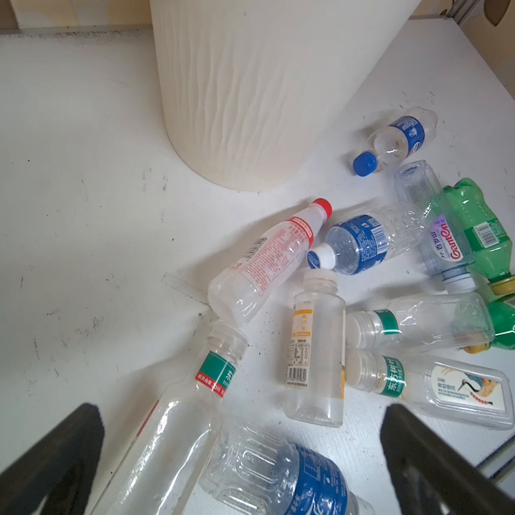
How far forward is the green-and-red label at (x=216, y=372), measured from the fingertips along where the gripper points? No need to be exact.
roughly 5 inches

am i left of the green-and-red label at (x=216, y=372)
no

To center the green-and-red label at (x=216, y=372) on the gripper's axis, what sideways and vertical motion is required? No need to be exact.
left 1 inch / down 5 inches

